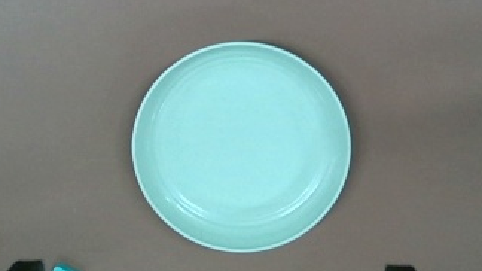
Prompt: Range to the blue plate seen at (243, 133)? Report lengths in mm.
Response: Approximately 541 mm

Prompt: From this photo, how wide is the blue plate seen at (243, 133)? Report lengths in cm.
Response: Approximately 19.8 cm

